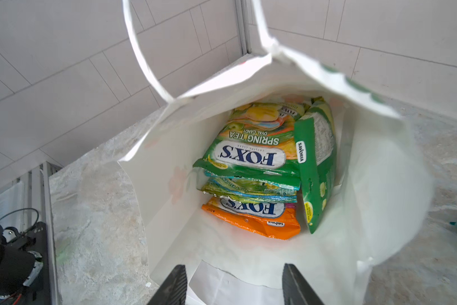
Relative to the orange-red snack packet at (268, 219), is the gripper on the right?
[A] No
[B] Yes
[A] No
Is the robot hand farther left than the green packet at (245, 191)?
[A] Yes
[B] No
[A] Yes
